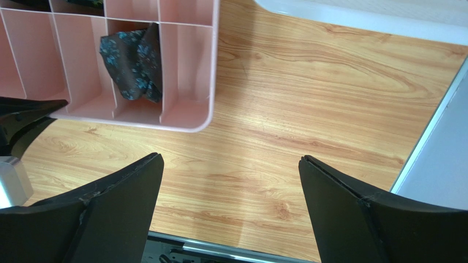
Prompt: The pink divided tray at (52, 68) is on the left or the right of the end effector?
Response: Left.

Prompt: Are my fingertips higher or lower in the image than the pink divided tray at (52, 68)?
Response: Lower.

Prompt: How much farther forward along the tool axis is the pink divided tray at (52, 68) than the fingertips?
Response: 19.2 cm.

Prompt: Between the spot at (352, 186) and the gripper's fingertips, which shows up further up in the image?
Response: The gripper's fingertips.

